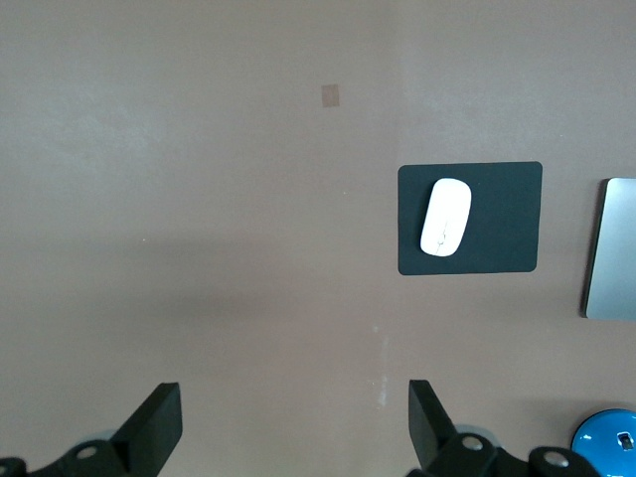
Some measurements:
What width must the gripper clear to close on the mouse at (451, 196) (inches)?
Around 2.4 inches across.
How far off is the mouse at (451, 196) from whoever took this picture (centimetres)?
Roughly 54.8 centimetres.
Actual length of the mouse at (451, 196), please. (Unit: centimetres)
My estimate is 11.3 centimetres.
